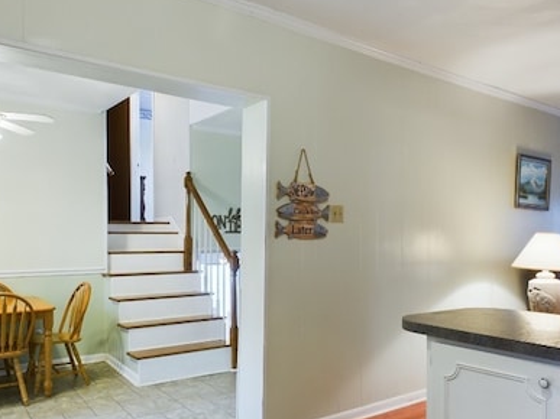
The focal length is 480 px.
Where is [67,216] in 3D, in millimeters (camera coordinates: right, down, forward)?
(-2048, 71, 4721)

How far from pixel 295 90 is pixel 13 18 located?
1.50m

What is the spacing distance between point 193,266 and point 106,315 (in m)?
0.98

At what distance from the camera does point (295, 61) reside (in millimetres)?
2998

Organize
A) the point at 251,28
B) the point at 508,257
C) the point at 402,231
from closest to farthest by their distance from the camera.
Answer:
the point at 251,28, the point at 402,231, the point at 508,257

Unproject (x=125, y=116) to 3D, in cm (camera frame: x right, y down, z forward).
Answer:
(-223, -133, 712)

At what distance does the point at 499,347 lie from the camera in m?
1.47

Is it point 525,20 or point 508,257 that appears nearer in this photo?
point 525,20

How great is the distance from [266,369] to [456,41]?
7.99 ft

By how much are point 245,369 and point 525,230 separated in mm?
3118

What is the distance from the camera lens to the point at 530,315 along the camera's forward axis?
1.84 metres

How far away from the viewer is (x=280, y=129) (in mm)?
2909

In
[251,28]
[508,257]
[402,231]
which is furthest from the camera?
[508,257]

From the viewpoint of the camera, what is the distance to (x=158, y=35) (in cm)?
251

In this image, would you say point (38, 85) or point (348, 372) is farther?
point (38, 85)

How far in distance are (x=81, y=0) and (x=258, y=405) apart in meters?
2.29

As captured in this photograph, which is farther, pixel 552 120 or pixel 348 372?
pixel 552 120

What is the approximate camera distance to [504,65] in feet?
12.0

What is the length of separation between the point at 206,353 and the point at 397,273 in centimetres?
190

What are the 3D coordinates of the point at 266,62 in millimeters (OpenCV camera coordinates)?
(-73, -852, 2873)

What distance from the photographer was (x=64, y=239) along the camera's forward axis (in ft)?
15.4

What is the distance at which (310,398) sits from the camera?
2.95m

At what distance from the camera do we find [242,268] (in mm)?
2983
